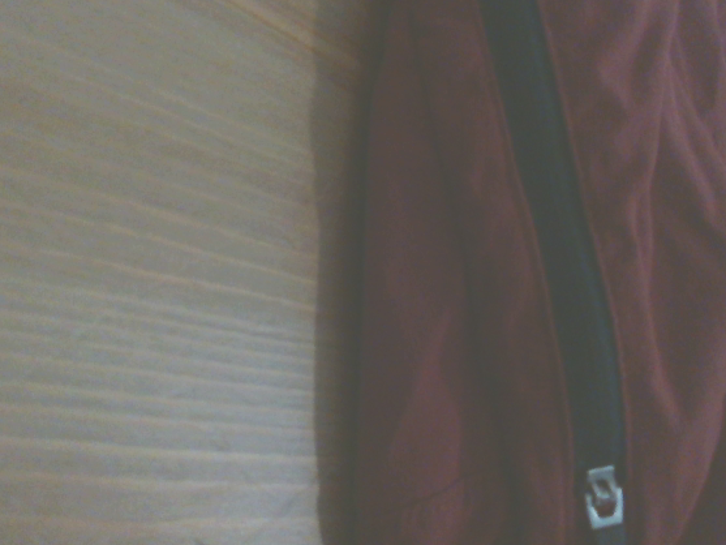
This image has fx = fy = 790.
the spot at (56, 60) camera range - 11 cm
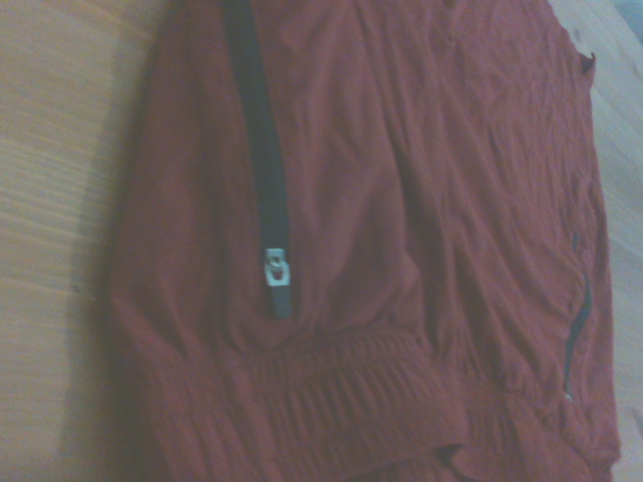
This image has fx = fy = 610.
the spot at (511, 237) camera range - 36 cm
